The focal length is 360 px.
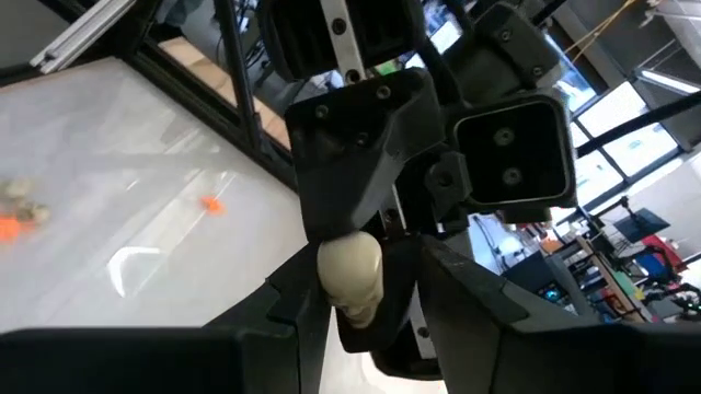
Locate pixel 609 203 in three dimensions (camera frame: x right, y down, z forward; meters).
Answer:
(2.728, 0.088, 3.687)

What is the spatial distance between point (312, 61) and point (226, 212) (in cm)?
32.9

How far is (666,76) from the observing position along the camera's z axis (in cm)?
341.2

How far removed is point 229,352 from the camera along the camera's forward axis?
3.4 cm

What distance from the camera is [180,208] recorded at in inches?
15.72

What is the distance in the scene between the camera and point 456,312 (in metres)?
0.078

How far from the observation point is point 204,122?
1.748ft

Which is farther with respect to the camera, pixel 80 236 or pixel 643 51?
pixel 643 51

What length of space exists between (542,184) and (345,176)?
0.339 ft

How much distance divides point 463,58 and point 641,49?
440.5 cm

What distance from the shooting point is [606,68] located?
11.482ft

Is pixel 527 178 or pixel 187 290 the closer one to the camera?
pixel 527 178

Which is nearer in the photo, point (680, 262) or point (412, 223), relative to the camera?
point (412, 223)

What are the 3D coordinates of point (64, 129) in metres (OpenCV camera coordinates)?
(-0.292, -0.067, 0.361)

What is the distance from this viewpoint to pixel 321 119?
0.138 metres

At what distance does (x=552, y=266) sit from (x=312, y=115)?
11.934 feet

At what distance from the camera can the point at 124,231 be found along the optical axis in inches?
13.20
